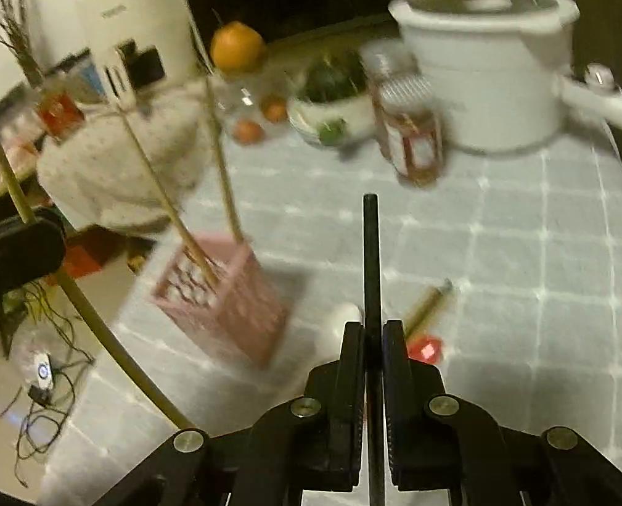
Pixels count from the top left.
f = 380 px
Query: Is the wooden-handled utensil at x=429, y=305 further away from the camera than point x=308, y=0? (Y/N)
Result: N
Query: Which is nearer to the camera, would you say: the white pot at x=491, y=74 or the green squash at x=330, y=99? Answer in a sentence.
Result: Looking at the white pot at x=491, y=74 and the green squash at x=330, y=99, what sits nearer the lens is the white pot.
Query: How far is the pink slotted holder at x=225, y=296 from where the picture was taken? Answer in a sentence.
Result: The pink slotted holder at x=225, y=296 has a depth from the camera of 0.272 m.
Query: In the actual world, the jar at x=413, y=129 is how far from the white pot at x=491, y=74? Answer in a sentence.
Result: The jar at x=413, y=129 and the white pot at x=491, y=74 sit about 0.104 m from each other.
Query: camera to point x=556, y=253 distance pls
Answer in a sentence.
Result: Point x=556, y=253 lies at roughly 0.305 m from the camera.
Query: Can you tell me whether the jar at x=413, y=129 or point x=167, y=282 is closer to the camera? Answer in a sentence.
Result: Of the jar at x=413, y=129 and point x=167, y=282, the one in front from the camera's view is point x=167, y=282.
